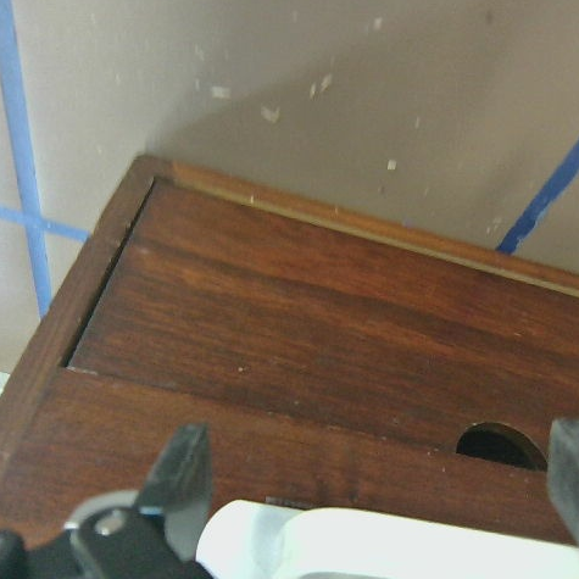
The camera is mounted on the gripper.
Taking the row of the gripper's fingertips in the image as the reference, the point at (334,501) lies below it.
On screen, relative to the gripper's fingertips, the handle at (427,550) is lower.
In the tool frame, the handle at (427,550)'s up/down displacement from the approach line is 1.7 inches down.
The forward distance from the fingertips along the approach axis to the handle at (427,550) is 0.2 inches.
